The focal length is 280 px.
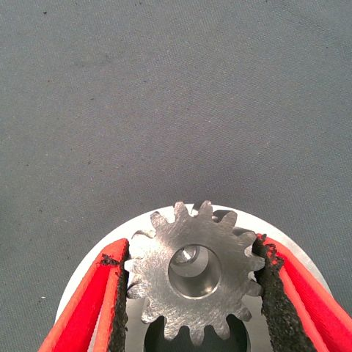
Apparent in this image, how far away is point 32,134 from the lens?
14.1cm

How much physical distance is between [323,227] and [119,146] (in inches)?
4.35

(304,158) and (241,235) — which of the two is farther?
(304,158)

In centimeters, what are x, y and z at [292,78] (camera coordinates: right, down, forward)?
(6.0, -5.1, 14.5)

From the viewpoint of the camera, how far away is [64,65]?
143mm

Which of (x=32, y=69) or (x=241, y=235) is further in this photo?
(x=32, y=69)

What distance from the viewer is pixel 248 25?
5.73 inches

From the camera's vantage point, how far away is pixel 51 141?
141 millimetres

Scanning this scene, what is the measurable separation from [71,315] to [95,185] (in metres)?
0.09

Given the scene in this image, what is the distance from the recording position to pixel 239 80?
145 millimetres

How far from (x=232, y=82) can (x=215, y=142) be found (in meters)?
0.03

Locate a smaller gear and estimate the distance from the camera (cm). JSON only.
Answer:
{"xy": [158, 294], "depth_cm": 7.9}

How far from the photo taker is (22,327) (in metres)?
0.14

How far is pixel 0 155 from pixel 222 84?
0.12m

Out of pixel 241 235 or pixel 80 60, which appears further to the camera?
pixel 80 60

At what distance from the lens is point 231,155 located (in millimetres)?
144

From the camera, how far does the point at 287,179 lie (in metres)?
0.14

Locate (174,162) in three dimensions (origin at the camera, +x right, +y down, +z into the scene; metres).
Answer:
(-0.001, -0.007, 0.143)
